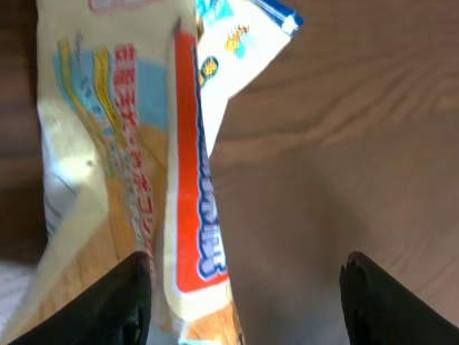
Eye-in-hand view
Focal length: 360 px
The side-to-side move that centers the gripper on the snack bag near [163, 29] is 26 millimetres to the left.
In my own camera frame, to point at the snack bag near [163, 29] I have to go up.
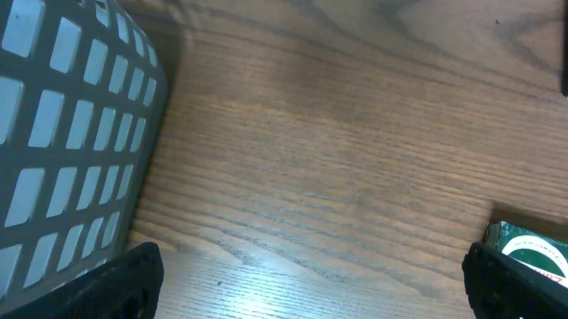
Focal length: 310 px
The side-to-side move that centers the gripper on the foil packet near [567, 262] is 203 millimetres to the right.
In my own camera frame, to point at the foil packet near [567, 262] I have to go down.
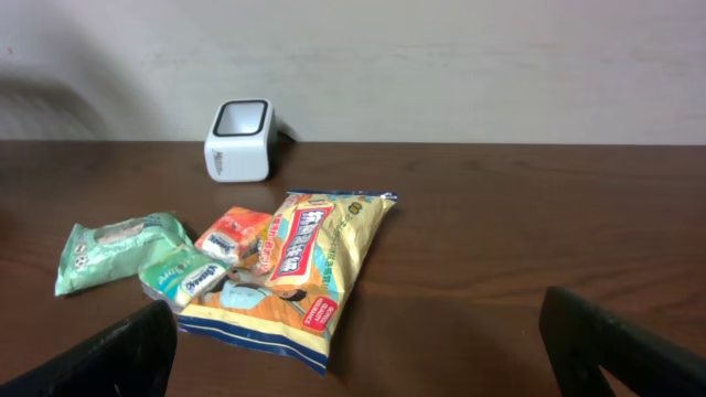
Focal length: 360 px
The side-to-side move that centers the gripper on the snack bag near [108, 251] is 226 millimetres to the left.
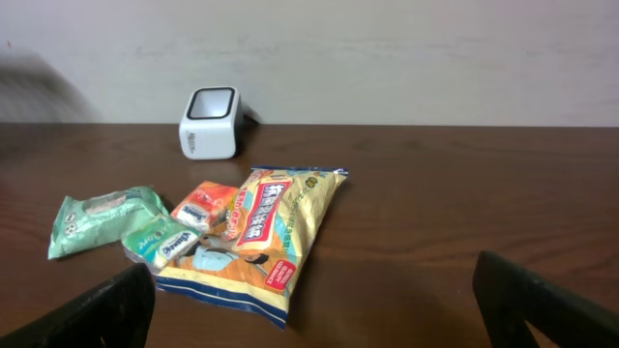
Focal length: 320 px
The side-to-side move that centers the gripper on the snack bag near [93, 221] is 228 millimetres to the left.
